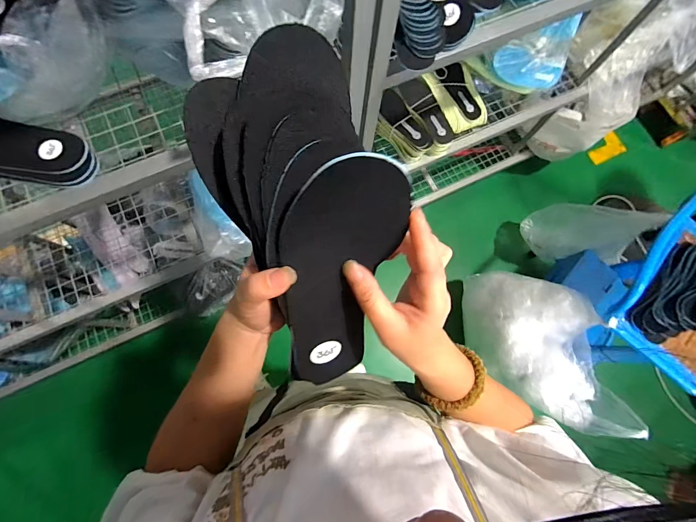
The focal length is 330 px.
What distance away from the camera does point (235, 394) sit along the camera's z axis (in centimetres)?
30.8

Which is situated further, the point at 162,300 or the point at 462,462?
the point at 162,300

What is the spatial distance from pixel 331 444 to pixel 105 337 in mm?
1137

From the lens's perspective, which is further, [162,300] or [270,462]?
[162,300]

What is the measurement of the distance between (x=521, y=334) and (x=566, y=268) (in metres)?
0.38

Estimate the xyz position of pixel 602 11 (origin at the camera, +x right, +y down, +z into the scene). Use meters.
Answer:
(0.661, -0.650, 0.869)

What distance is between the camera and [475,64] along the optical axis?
84.3 centimetres

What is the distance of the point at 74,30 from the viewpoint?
362mm

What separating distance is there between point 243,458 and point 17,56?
1.696 feet

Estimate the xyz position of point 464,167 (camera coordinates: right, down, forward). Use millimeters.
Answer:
(458, -368, 1312)

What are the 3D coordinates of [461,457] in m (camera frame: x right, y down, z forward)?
(0.088, 0.153, 0.260)

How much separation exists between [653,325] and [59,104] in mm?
1167

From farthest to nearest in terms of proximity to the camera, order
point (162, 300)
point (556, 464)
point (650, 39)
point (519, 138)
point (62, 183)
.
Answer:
point (519, 138) > point (162, 300) > point (650, 39) > point (62, 183) > point (556, 464)

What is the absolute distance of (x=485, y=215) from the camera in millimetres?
1399

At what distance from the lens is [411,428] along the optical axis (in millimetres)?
281

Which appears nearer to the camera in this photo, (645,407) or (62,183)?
(62,183)

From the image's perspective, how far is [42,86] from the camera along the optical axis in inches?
16.45

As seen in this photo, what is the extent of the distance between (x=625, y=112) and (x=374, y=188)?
121.2 centimetres

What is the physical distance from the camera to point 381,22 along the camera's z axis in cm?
38.8

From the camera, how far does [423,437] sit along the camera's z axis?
27.4 cm

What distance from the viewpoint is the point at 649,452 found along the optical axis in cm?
127.0

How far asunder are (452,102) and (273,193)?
2.597 feet

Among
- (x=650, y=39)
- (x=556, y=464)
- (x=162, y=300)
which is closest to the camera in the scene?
(x=556, y=464)
